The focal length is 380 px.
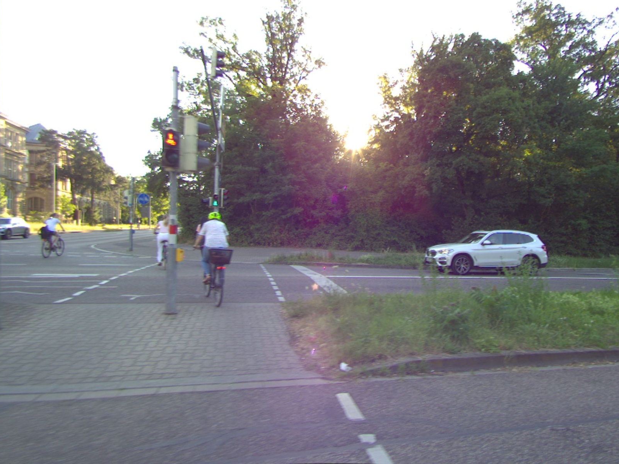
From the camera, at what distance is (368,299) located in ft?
19.9

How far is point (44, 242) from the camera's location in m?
15.9

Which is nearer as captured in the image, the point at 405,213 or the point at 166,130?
the point at 166,130

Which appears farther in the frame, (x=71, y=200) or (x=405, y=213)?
(x=71, y=200)

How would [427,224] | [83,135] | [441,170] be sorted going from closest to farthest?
[441,170] → [427,224] → [83,135]

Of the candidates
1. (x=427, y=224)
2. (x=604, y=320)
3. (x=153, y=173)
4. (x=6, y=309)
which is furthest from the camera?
(x=153, y=173)

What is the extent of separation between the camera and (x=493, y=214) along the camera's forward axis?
23.0m

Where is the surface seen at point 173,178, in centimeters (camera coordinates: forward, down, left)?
(621, -81, 215)

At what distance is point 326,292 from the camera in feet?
20.6

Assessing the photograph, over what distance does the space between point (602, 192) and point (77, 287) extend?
27.3 meters

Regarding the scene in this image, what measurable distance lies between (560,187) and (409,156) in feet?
29.0

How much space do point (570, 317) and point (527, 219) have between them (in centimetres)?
1996

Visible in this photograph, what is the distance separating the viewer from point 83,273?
1003 centimetres

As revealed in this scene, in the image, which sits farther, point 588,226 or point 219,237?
point 588,226

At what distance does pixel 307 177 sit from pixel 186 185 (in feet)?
32.7

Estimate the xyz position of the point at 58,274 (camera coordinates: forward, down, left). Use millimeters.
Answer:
(9751, 1006, 6113)

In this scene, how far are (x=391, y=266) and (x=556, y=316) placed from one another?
30.1ft

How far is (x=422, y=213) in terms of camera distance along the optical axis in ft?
93.2

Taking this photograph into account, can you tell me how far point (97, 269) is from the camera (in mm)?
10922

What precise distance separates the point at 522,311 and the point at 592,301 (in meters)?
1.69

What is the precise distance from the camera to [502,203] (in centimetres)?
2264

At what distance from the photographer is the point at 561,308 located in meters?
6.16

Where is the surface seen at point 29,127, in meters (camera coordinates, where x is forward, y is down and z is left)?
(68.02, -17.03, 47.41)
